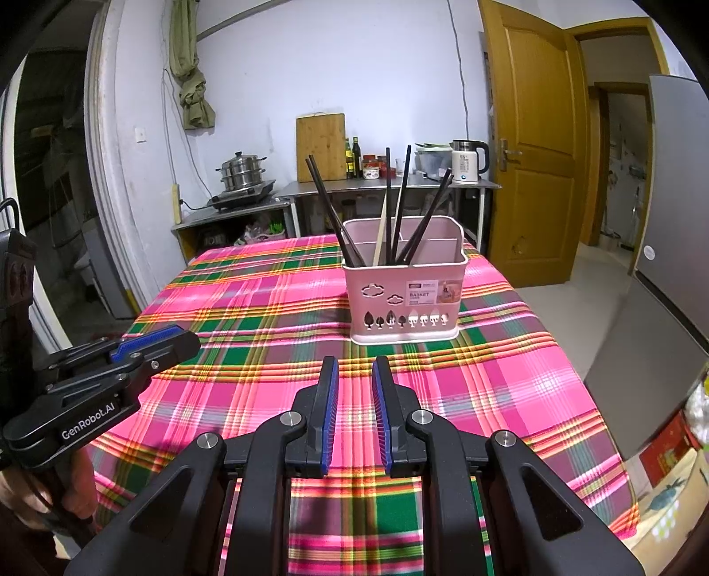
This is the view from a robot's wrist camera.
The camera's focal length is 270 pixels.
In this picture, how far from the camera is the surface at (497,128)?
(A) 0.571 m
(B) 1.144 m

(B) 1.144 m

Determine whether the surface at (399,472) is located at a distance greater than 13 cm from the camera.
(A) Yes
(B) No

(B) No

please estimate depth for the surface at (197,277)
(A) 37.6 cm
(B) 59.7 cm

(B) 59.7 cm

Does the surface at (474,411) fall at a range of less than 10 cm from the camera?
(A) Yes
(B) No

(B) No

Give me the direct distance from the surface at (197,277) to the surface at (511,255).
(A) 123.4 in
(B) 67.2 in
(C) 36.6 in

(B) 67.2 in

